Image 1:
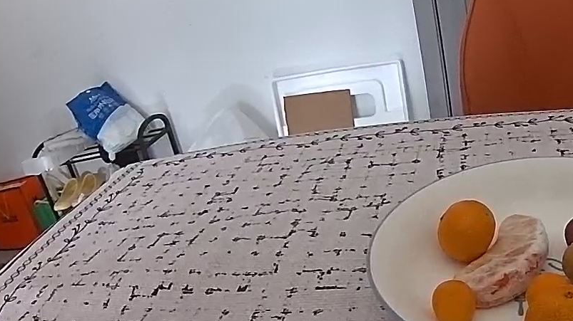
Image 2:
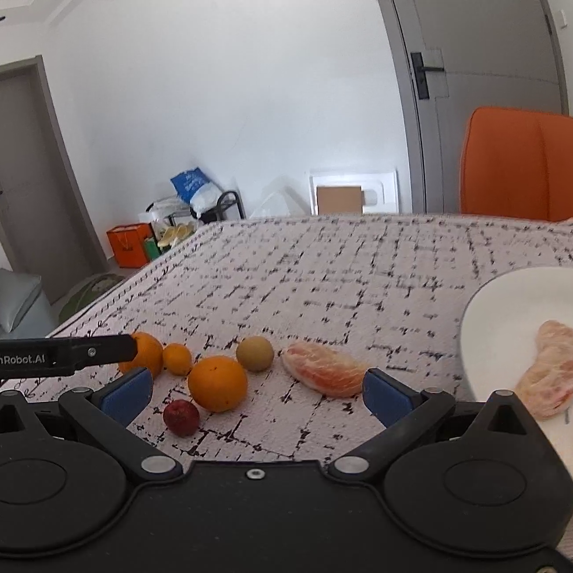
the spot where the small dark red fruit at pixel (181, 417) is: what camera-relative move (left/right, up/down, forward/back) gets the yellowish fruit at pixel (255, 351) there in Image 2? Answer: Left by 4.6cm, down by 3.7cm, back by 3.7cm.
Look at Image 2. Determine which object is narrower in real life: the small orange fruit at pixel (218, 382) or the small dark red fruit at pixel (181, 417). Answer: The small dark red fruit.
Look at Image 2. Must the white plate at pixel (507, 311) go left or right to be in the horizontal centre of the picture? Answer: Left.
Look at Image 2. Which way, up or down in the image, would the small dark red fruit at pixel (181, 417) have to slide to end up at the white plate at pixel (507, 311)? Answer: Up.
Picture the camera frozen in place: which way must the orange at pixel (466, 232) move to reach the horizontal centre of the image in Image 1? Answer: Left.
